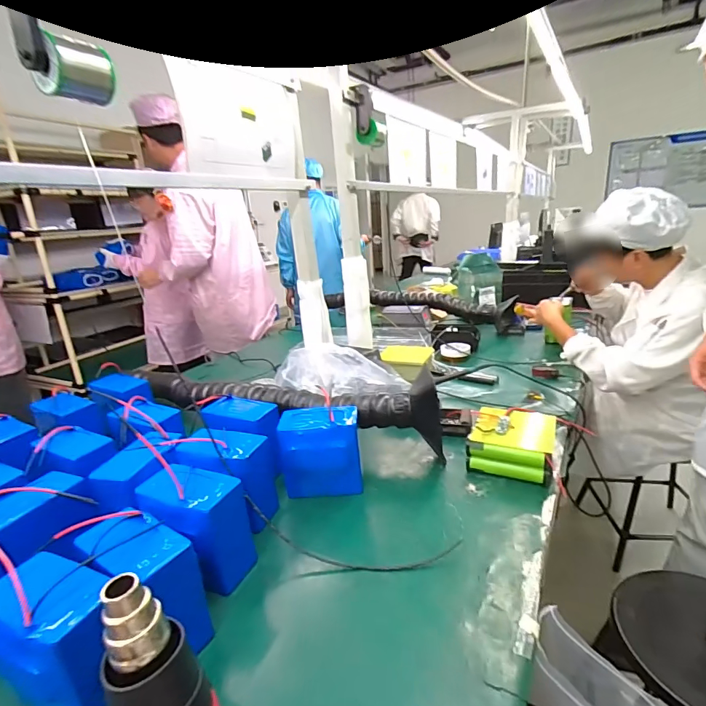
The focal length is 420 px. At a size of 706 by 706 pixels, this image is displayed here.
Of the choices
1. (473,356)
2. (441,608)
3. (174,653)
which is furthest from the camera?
(473,356)

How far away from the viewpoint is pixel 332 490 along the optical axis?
75.8cm

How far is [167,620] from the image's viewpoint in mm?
294

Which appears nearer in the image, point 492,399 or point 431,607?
point 431,607

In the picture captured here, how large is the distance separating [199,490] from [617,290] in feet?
4.846

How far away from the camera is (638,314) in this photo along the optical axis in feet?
3.990

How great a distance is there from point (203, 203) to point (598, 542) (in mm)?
2012

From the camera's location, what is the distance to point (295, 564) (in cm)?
62.0

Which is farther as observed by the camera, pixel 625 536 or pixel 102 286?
pixel 102 286

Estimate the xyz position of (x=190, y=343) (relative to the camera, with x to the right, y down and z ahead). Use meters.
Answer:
(-0.912, -0.051, 2.340)

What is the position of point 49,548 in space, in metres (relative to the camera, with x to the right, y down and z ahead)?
(-0.356, 0.230, 0.490)

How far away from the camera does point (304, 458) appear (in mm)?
747

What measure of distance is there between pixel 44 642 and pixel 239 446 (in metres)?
0.330

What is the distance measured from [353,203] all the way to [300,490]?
30.30 inches

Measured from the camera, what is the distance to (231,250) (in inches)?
76.20

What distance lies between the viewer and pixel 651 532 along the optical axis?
5.198 feet

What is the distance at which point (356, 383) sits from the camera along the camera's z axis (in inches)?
36.26

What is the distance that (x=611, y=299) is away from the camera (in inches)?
57.09

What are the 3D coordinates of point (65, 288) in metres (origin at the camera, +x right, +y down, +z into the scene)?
(-1.562, -0.349, 2.264)

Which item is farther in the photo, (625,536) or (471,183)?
(471,183)

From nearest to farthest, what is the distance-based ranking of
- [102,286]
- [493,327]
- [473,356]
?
[473,356] → [493,327] → [102,286]

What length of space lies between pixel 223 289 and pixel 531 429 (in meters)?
1.578

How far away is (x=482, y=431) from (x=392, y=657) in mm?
418
